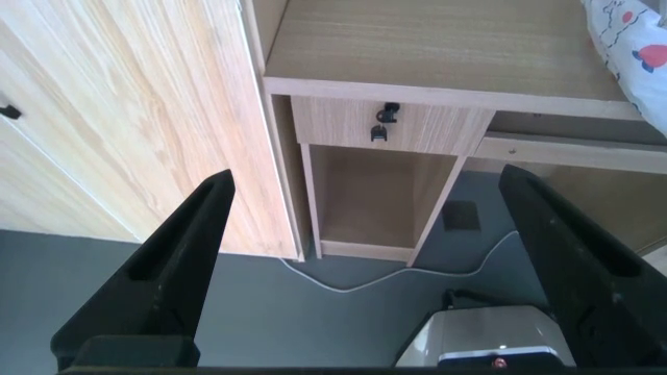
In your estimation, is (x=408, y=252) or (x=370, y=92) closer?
(x=370, y=92)

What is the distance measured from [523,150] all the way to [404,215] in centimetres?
49.2

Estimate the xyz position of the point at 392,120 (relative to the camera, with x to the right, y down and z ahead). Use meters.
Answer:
(0.083, -0.107, 0.485)

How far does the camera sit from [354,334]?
0.949 meters

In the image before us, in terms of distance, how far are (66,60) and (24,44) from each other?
0.048 metres

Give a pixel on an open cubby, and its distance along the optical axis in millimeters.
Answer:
(380,198), 1034 millimeters

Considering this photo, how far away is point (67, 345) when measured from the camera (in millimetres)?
68

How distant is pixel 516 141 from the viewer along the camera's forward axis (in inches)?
20.82

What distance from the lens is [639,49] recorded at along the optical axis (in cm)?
36.2

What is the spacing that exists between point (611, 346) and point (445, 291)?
100.8cm

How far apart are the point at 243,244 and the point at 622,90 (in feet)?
2.738

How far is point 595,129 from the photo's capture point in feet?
1.699

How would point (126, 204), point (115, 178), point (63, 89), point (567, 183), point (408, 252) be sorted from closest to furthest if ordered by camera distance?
point (63, 89) → point (115, 178) → point (126, 204) → point (408, 252) → point (567, 183)

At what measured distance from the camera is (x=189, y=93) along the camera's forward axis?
486mm

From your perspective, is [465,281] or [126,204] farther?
[465,281]

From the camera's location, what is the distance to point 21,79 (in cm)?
49.8

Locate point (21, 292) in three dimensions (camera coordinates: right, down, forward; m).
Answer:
(-0.926, 0.284, 1.012)

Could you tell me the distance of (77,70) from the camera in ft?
1.542
